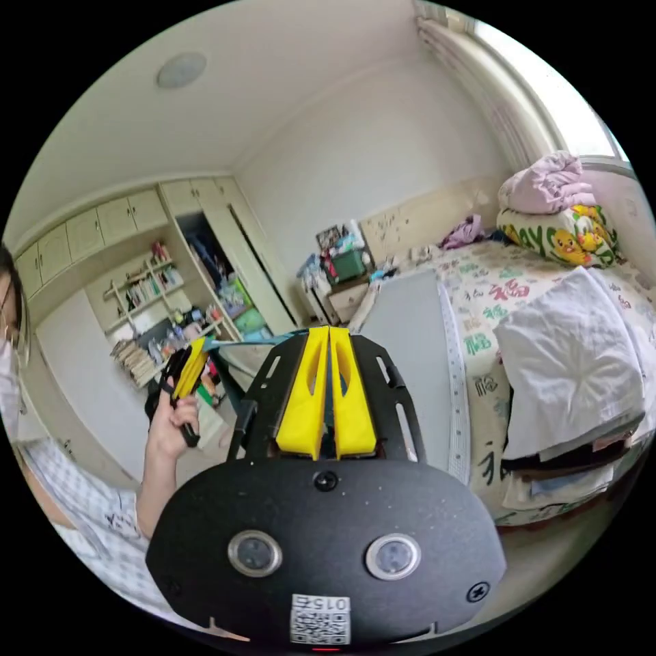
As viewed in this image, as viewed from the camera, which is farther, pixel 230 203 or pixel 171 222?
pixel 230 203

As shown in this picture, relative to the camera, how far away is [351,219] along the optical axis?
262.0cm

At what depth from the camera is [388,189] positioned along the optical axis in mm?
2195

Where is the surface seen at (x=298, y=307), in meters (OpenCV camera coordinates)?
(-0.520, -0.482, 3.618)

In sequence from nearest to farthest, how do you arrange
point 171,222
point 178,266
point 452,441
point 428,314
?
point 452,441
point 428,314
point 171,222
point 178,266

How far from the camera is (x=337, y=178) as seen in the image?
7.601 feet

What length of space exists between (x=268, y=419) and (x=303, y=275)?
9.425ft

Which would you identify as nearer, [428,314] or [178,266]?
[428,314]

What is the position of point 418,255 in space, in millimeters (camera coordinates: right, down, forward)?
(1062, -888, 1972)

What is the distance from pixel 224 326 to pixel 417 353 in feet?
8.274

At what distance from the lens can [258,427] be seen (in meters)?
0.063

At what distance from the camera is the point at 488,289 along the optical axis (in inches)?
36.39

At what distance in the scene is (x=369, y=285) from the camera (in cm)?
229.6

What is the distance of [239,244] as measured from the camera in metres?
2.770

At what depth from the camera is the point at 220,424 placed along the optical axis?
2.228 m

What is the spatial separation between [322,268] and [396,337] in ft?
6.676

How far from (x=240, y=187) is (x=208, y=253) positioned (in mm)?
1512

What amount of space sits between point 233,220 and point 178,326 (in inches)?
75.33

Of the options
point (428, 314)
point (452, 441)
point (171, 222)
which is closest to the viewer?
point (452, 441)

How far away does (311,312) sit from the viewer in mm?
3728

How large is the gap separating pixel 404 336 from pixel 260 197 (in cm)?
339.4

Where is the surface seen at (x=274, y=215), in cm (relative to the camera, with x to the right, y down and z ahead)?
(-90.7, -203.5, 293.7)

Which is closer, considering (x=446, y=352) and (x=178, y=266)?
(x=446, y=352)
